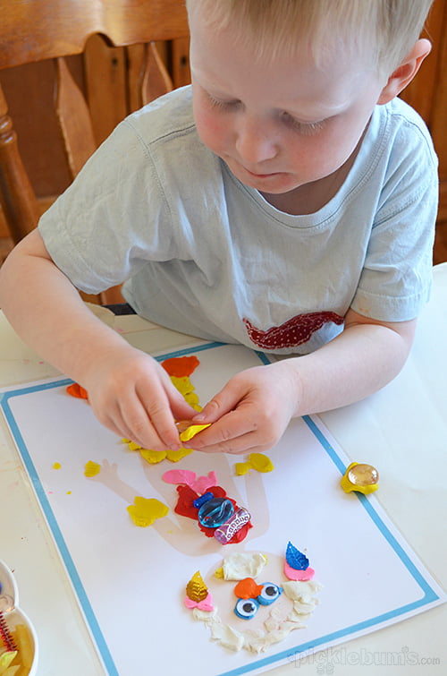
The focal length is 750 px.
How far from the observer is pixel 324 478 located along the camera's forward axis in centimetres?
64

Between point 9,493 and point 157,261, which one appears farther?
point 157,261

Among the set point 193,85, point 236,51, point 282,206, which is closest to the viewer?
point 236,51

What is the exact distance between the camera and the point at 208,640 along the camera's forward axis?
1.71 ft

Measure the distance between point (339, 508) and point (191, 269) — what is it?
0.96 ft

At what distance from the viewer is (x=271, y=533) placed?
59cm

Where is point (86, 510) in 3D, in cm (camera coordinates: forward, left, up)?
(60, 11, -14)

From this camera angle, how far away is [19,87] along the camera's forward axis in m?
1.53

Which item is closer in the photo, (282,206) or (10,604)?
(10,604)

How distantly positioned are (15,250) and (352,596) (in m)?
0.45

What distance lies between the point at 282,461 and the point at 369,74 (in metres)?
0.33

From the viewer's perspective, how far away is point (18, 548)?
567 mm

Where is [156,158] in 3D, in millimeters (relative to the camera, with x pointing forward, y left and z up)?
(670, 61, 162)

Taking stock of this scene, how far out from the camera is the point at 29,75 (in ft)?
4.99

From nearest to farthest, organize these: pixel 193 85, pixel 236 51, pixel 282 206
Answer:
pixel 236 51 < pixel 193 85 < pixel 282 206

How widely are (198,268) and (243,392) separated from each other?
0.18m

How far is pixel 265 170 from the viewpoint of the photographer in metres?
0.57

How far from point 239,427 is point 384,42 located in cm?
31

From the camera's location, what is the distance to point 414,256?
2.38 feet

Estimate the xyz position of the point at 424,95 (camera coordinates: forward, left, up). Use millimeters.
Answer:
(1680, -452, 546)

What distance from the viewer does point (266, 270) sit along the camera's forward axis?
74cm

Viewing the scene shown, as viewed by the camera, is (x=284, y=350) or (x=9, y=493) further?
(x=284, y=350)

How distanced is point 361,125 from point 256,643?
0.39m
